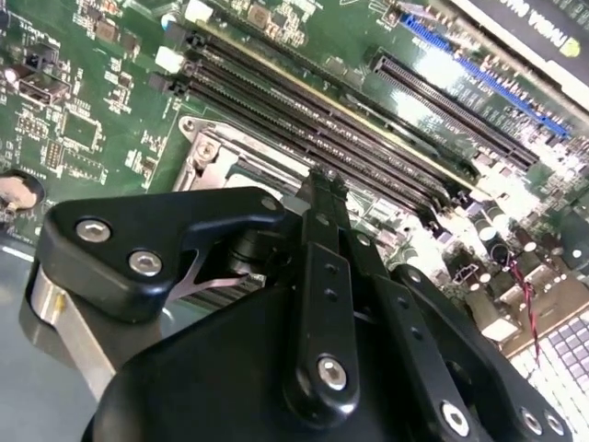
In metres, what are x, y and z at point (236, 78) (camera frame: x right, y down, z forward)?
(-0.024, -0.060, 0.155)

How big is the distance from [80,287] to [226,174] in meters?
0.12

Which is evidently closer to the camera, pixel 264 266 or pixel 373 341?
pixel 373 341

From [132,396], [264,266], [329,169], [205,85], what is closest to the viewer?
[132,396]

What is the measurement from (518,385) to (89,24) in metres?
0.19

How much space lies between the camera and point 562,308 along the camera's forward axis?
0.19 metres

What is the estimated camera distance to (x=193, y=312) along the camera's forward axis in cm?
24.1

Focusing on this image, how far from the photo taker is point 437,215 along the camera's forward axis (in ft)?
0.60

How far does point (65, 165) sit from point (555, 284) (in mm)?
268

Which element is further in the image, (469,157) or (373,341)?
(469,157)

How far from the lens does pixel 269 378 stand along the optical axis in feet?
0.21

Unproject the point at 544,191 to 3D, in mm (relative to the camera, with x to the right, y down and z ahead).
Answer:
(129, -14, 185)

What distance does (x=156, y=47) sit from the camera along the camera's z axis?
0.15 m

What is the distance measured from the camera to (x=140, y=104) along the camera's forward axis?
0.17m

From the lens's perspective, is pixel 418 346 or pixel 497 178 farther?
pixel 497 178

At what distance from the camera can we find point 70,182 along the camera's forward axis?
0.19 meters

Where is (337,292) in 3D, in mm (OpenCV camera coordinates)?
(10, 17, 84)

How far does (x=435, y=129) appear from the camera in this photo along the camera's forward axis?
0.17 m

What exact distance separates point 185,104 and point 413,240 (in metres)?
0.14

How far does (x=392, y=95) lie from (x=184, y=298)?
173mm

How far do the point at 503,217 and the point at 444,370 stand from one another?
0.14 meters

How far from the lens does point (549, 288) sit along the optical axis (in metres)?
0.20

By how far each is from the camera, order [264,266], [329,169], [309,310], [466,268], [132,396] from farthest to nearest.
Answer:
[466,268], [329,169], [264,266], [309,310], [132,396]
